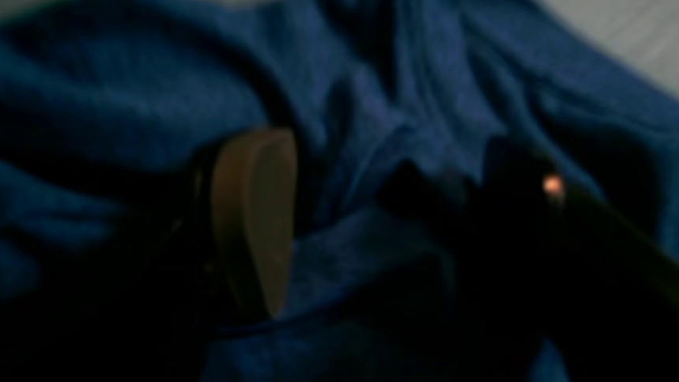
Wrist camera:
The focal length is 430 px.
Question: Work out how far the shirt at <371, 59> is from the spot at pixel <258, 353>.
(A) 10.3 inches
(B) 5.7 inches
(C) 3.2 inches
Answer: C

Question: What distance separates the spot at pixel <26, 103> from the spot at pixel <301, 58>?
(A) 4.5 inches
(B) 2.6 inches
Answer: B

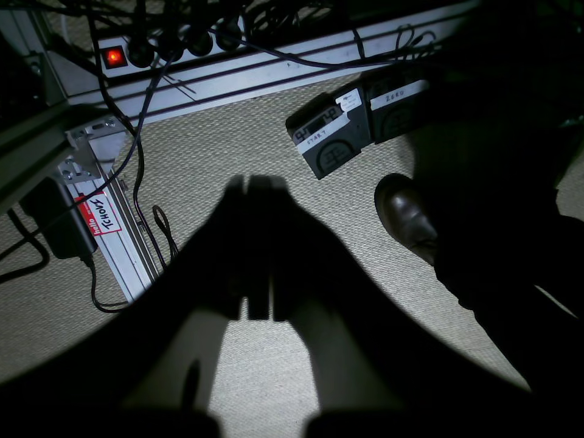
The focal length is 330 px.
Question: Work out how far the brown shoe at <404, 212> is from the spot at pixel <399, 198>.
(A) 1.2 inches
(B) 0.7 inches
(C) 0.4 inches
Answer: A

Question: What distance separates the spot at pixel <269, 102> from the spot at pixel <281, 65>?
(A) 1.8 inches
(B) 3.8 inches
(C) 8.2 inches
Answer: B

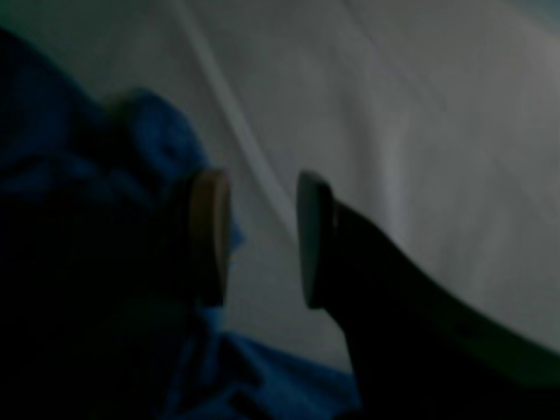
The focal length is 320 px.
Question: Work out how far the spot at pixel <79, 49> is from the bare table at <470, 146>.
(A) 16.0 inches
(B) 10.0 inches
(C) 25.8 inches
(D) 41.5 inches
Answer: B

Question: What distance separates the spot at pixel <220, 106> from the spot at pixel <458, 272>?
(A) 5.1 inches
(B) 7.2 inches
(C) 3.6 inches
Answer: B

